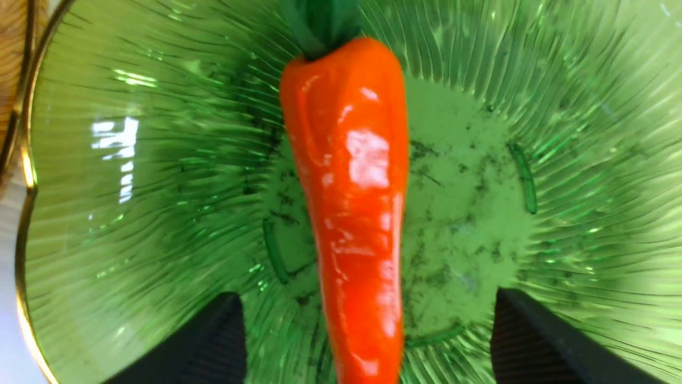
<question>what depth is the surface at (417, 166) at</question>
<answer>7.2 in.</answer>
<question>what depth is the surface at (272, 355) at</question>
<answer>7.6 in.</answer>
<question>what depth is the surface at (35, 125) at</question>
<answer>6.1 in.</answer>
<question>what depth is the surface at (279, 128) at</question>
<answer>7.3 in.</answer>
